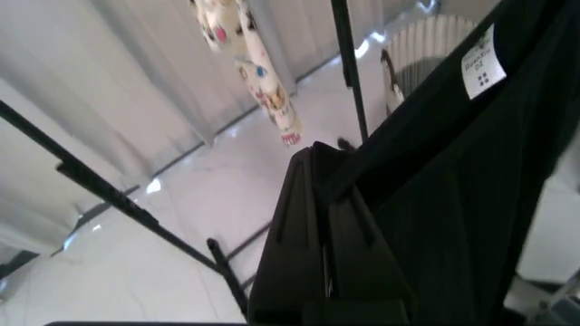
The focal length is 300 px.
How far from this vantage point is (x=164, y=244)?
130.0 cm

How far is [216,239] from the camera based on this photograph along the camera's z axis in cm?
123.9

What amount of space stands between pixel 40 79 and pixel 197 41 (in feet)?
2.032

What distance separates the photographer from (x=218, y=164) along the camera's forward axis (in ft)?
4.956

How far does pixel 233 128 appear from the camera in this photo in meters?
1.641

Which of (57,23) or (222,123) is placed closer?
(57,23)

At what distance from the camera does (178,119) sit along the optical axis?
1.503 m

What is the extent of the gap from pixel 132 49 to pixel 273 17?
654 mm

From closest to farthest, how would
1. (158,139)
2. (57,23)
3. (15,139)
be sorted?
(57,23) → (15,139) → (158,139)

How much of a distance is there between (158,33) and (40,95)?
50.8cm

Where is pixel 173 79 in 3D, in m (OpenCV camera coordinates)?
(-0.532, -0.393, 1.372)

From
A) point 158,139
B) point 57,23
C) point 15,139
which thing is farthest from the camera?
point 158,139

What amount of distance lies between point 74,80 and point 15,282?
1.049m

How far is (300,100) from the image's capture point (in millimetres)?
1630

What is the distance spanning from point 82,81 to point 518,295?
1.564 meters

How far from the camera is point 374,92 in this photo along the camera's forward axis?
4.958 ft

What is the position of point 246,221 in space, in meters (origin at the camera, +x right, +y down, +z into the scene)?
(-0.176, 0.245, 1.251)

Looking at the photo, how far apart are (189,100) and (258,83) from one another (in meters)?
1.043

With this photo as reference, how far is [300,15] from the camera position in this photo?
1518 mm

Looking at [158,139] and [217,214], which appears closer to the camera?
[217,214]

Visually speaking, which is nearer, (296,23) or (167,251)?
(167,251)

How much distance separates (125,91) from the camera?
1290mm

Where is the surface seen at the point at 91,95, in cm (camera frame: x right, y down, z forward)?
(-82.4, -28.5, 122.5)
